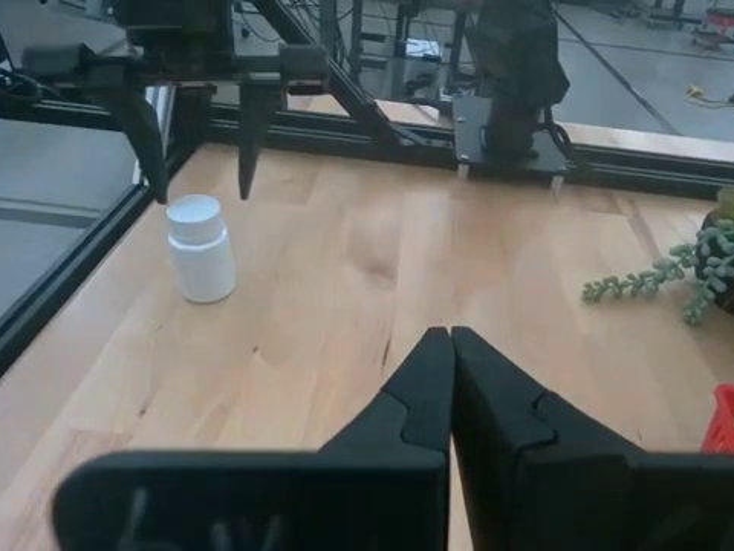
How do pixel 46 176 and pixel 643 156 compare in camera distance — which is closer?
pixel 643 156

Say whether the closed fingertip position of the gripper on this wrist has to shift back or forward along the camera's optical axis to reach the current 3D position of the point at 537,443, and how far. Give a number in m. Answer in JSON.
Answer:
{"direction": "back", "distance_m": 0.049}

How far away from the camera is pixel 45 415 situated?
295 millimetres

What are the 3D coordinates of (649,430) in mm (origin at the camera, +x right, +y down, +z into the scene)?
(180, 99, 303)

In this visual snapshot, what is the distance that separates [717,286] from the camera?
14.34 inches

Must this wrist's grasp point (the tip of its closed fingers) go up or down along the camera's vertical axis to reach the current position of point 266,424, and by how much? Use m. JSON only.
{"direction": "down", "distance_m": 0.069}

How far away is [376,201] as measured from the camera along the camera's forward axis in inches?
19.69

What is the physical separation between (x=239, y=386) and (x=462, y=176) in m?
0.34

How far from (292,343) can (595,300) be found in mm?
248

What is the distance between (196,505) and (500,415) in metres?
0.04

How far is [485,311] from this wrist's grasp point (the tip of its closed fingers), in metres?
0.28

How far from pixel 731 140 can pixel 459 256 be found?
3.45 meters

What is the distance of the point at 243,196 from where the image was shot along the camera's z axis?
0.35m

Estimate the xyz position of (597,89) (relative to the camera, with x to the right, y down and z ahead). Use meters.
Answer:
(1.618, -1.306, 3.363)

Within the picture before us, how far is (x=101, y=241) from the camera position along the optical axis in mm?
417

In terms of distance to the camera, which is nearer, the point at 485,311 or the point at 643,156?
the point at 485,311

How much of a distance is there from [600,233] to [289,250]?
303mm

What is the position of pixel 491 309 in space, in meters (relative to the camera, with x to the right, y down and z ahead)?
(0.098, 0.027, 0.385)

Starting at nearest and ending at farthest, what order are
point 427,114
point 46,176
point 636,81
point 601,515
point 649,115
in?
point 601,515, point 427,114, point 46,176, point 649,115, point 636,81

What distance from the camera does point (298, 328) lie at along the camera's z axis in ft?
1.17

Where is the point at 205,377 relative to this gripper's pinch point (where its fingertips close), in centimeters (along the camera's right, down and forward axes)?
(-11.9, 4.6, 21.2)

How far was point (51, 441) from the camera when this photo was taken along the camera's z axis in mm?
282

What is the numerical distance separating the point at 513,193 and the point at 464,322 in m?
0.22

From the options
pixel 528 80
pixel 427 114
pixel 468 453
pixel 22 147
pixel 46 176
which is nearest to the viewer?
pixel 468 453

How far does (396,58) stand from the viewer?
2940 millimetres

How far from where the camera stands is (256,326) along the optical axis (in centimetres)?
35.7

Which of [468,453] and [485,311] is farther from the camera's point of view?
[485,311]
